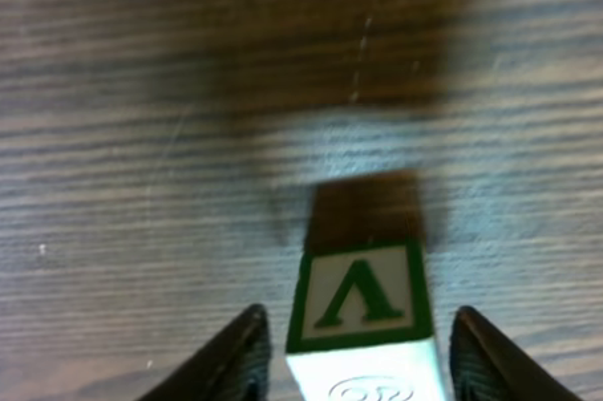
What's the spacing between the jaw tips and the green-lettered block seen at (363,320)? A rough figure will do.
1 centimeter
